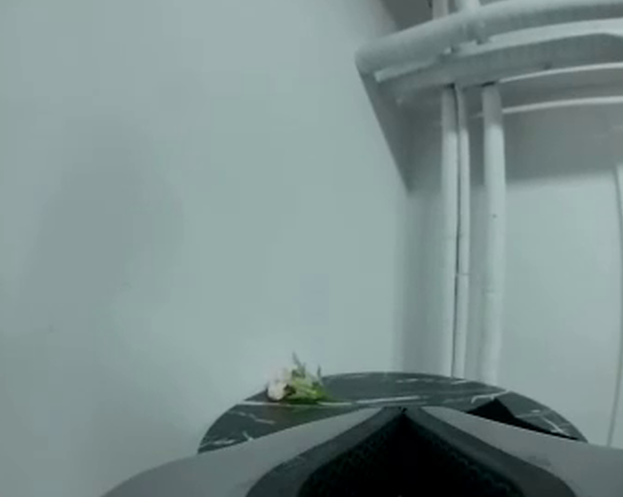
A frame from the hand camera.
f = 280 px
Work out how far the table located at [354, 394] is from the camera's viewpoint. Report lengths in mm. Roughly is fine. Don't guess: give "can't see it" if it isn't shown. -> 718
